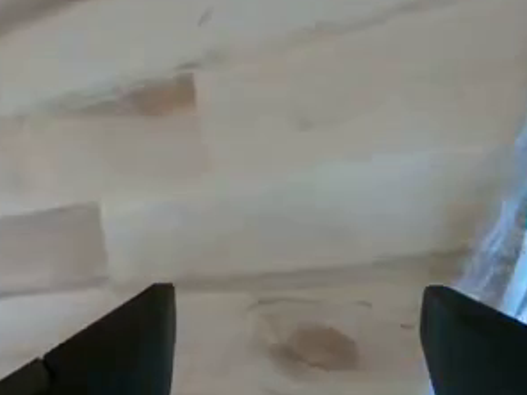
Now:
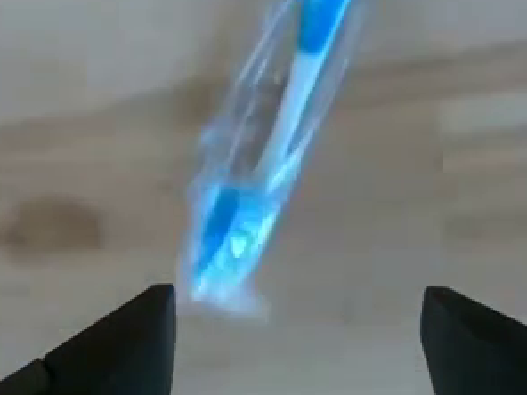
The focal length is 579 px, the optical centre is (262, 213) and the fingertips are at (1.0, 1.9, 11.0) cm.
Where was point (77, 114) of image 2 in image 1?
[350, 265]
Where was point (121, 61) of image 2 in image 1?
[388, 229]
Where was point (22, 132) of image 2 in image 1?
[307, 275]
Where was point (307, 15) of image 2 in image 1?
out of view
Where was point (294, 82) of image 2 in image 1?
[525, 255]
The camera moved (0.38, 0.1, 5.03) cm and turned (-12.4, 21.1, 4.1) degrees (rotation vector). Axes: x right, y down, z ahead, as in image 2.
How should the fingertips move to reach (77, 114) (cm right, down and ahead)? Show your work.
Same point in image 1: (350, 265)
Lens distortion: small
Corrected for the turn = (350, 265) rotated by (12.4, -21.1, -4.1) degrees = (132, 139)
Shift in x = 132 − 77 = 55 px
Pixels from centre = 132 − 262 = -130 px
Depth = (focal length × move right − pixels from centre × move ahead) ÷ shift = (579 × 0.38 − (-130) × 5.03) ÷ 55 = (220.02 − (-653.9)) ÷ 55 = 873.92 ÷ 55 = 15.9 cm
Right of the camera = (x − centre x) × depth ÷ focal length = (77 − 262) × 15.9 ÷ 579 = -5.1 cm
Down from the camera = (y − centre y) × depth ÷ focal length = (114 − 213) × 15.9 ÷ 579 = -2.7 cm
From the fingertips = (right, down, depth) − fingertips = (-5.1, -2.7, 15.9) − (1.0, 1.9, 11.0) = (-6.1, -4.6, 4.9) cm
Is that point where the fingertips would close? no
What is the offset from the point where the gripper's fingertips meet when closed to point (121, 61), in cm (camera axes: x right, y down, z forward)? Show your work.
Same point in image 1: (388, 229)
Lens distortion: small
Corrected for the turn = (388, 229) rotated by (12.4, -21.1, -4.1) degrees = (168, 100)
Shift in x = 168 − 121 = 47 px
Pixels from centre = 168 − 262 = -94 px
Depth = (focal length × move right − pixels from centre × move ahead) ÷ shift = (579 × 0.38 − (-94) × 5.03) ÷ 47 = (220.02 − (-472.82)) ÷ 47 = 692.84 ÷ 47 = 14.7 cm
Right of the camera = (x − centre x) × depth ÷ focal length = (121 − 262) × 14.7 ÷ 579 = -3.6 cm
Down from the camera = (y − centre y) × depth ÷ focal length = (61 − 213) × 14.7 ÷ 579 = -3.9 cm
From the fingertips = (right, down, depth) − fingertips = (-3.6, -3.9, 14.7) − (1.0, 1.9, 11.0) = (-4.6, -5.8, 3.7) cm
Is that point where the fingertips would close? no
